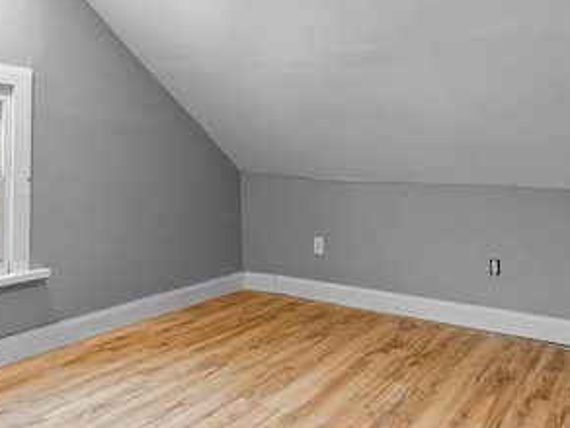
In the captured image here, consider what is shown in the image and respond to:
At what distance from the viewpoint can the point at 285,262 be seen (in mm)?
4497

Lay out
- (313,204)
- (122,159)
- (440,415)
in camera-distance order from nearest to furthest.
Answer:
(440,415)
(122,159)
(313,204)

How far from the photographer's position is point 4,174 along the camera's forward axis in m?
2.91

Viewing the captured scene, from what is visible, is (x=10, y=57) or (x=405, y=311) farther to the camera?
(x=405, y=311)

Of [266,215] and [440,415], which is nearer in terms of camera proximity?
[440,415]

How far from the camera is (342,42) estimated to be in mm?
2896

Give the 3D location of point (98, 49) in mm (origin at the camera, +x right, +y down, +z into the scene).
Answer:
(-1108, -976, 3299)

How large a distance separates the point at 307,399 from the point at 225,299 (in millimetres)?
1720

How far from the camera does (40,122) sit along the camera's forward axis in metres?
3.02

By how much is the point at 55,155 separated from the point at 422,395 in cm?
221

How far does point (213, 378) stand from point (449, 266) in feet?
5.70

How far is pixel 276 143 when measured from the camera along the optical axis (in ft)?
13.1

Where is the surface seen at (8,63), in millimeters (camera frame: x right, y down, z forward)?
(-1418, -772, 2832)

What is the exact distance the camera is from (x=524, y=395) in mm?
2776

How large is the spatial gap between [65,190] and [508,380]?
2479mm

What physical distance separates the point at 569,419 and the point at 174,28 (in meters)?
2.65

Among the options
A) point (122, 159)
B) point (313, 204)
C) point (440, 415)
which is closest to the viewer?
point (440, 415)

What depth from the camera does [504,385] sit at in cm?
288

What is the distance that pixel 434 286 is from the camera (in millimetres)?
3890

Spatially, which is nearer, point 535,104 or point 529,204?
point 535,104

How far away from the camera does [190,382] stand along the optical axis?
2.84m

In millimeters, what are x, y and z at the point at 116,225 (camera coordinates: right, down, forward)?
(-1035, 61, 3525)

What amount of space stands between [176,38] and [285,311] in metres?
1.96
